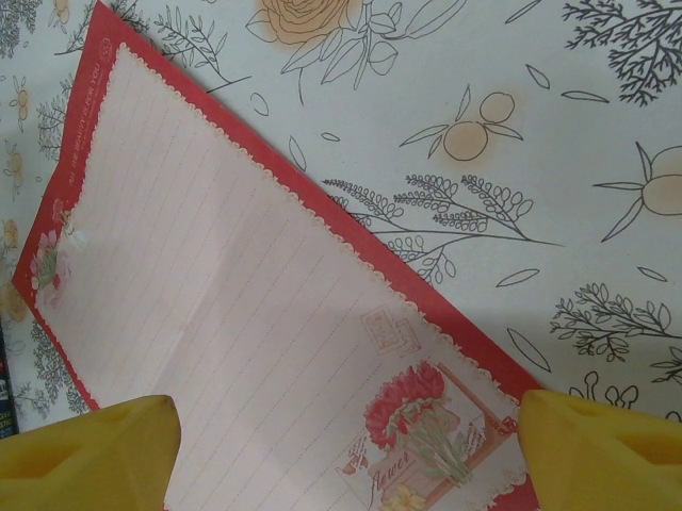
<question>Depth to point (x=48, y=245), please.</question>
<answer>About 226 millimetres.</answer>
<question>Is the separation between point (x=403, y=125) and the camera under 60 millimetres?</question>
<answer>No.</answer>
<question>How far does point (x=609, y=164) lie from the point of view of this shot?</question>
<answer>About 95 millimetres.</answer>
<question>Camera-to-point (x=30, y=201) range?</question>
<answer>About 236 millimetres.</answer>
<question>I'd like to know the distance between point (x=48, y=245) and point (x=443, y=204).</question>
<answer>About 220 millimetres.</answer>
